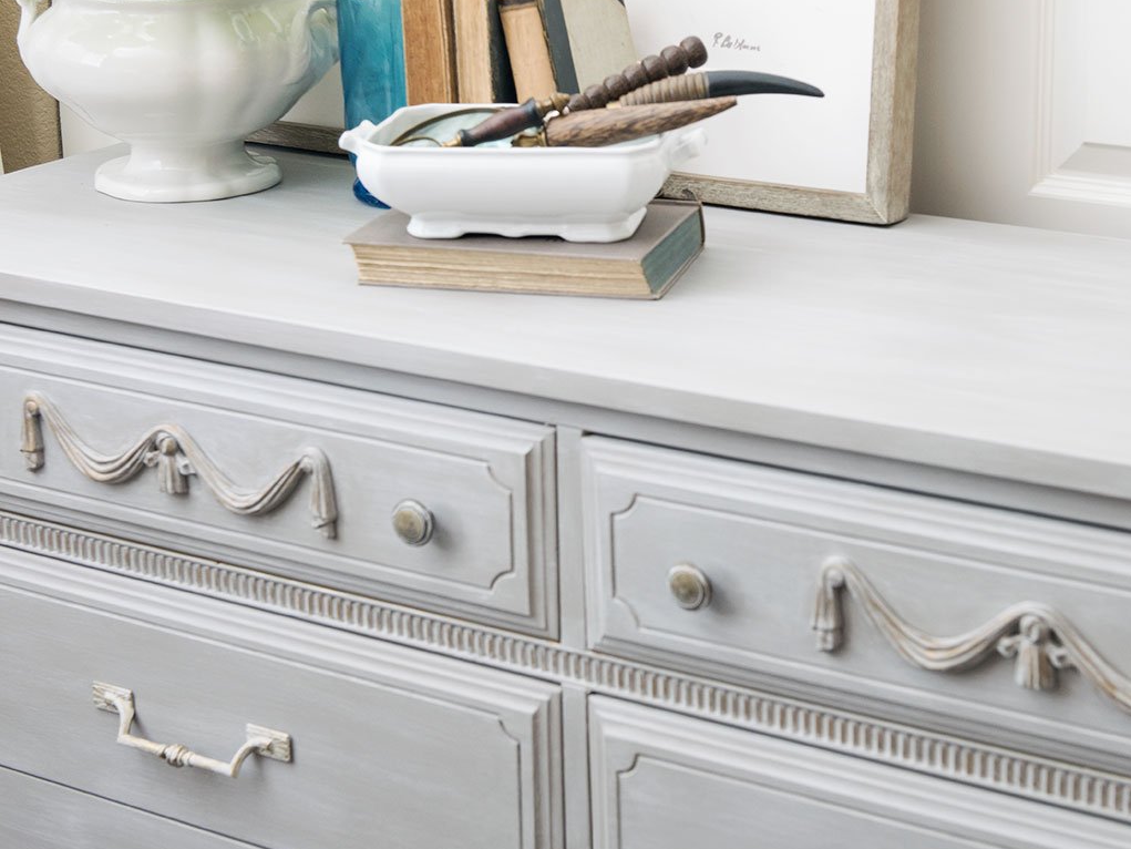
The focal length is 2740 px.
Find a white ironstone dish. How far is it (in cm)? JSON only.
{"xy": [513, 181], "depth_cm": 178.0}
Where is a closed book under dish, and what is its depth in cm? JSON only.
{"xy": [538, 256], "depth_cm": 179.7}
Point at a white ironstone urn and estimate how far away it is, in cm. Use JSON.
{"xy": [178, 75], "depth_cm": 199.1}
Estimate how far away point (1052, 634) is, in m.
1.591
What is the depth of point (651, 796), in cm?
174.2
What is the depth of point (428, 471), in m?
1.764
